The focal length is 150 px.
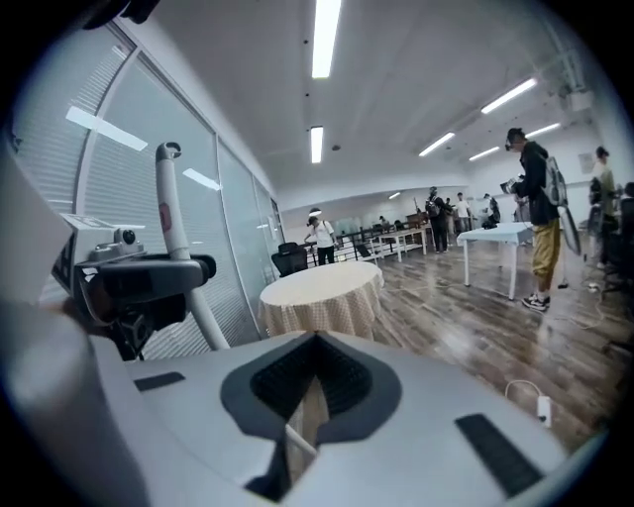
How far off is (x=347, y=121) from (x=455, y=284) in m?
3.723

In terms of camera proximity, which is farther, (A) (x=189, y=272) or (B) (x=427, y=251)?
(B) (x=427, y=251)

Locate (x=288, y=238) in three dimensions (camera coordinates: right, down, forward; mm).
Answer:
(-967, -673, 4829)

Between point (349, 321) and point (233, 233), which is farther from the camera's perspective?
point (233, 233)

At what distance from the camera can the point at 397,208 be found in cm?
478.8

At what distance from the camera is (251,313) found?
1.316 meters

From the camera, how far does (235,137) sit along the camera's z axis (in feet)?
4.888

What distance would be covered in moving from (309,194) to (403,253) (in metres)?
3.245

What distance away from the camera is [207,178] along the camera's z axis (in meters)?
0.947

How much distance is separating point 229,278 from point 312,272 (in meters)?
0.759

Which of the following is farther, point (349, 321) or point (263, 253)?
point (263, 253)

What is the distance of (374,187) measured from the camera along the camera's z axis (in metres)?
3.891

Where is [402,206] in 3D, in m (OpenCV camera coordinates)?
(3.026, -1.868, 4.760)

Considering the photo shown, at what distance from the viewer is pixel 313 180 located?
3.766 m

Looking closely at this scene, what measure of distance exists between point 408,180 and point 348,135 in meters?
2.286

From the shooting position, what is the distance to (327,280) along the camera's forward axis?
1.102m

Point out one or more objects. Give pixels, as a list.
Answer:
- thin rod (306, 442)

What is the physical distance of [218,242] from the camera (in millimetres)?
1035
